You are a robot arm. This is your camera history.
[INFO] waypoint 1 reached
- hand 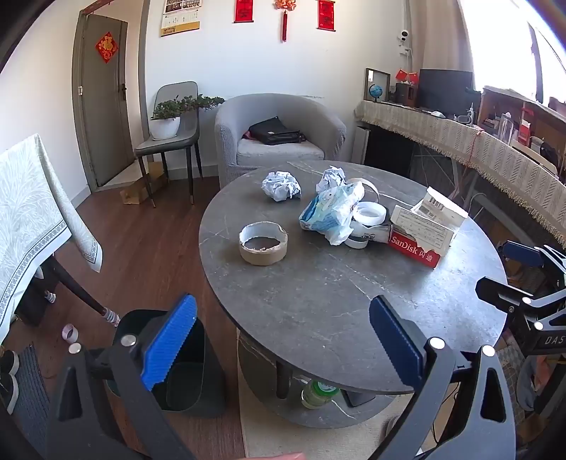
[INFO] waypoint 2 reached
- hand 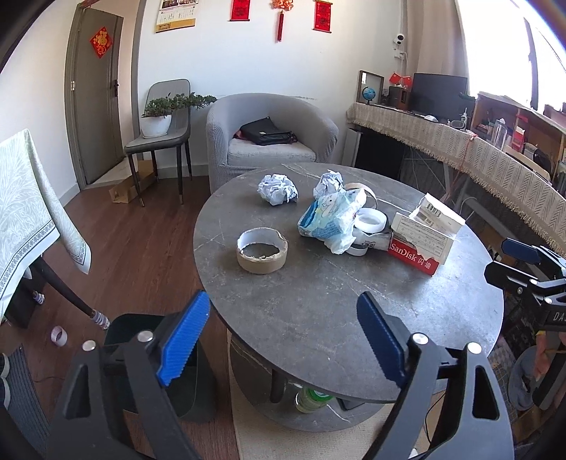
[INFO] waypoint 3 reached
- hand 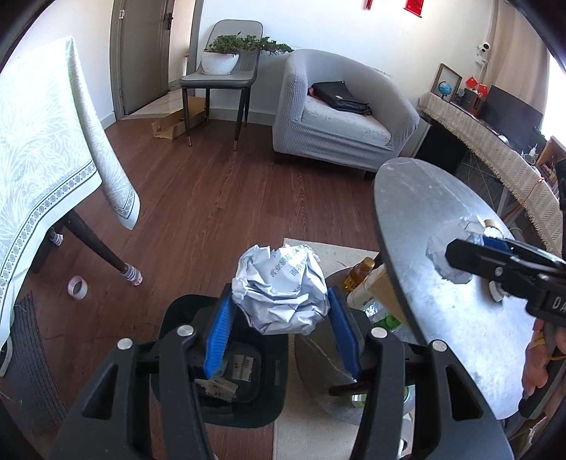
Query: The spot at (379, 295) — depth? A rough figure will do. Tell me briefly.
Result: It's about 33 centimeters away.
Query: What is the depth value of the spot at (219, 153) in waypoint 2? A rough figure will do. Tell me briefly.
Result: It's about 101 centimeters away.
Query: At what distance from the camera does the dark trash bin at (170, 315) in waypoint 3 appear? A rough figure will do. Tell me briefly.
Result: I'd say 34 centimeters.
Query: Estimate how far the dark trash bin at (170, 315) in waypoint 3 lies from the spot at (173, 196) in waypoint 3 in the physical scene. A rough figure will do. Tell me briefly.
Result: ~70 centimeters
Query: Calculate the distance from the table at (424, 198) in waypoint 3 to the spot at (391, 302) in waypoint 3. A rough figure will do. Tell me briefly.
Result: Best guess: 17 centimeters.
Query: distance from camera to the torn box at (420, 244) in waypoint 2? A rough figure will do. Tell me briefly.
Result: 20 centimeters from the camera.
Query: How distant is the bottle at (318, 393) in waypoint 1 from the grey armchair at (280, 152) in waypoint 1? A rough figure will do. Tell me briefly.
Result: It's about 106 centimeters.
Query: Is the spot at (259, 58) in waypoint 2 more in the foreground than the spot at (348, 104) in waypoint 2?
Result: Yes.
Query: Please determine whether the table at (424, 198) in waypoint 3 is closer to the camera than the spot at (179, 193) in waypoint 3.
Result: Yes.
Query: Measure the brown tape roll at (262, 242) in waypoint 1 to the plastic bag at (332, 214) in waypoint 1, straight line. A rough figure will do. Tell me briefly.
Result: Roughly 8 centimeters.
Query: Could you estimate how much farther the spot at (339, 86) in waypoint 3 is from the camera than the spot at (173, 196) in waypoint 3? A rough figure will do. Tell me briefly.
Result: Around 21 centimeters deeper.
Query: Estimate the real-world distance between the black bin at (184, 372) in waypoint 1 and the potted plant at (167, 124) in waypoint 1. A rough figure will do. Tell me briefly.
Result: Just about 133 centimeters.
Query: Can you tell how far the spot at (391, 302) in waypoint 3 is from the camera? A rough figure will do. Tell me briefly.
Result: It's roughly 31 centimeters from the lens.
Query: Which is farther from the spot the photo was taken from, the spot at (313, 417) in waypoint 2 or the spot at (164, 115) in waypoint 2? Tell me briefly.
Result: Looks like the spot at (164, 115) in waypoint 2.
